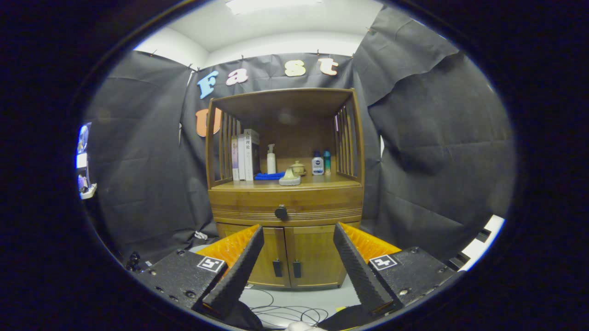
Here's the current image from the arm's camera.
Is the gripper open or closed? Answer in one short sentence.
The gripper is open.
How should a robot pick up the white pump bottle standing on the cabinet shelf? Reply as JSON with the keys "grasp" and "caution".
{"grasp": "hold it around the body and keep it upright", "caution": "avoid pressing the pump or squeezing too hard"}
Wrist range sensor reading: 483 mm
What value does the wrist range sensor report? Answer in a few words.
It reads 483 mm.
Compared with the spot at <187, 216>, is the small lidded pot at <298, 168> farther from the camera? Write 1 for yes and 0 for no.
0
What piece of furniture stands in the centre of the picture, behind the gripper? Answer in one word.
Cabinet
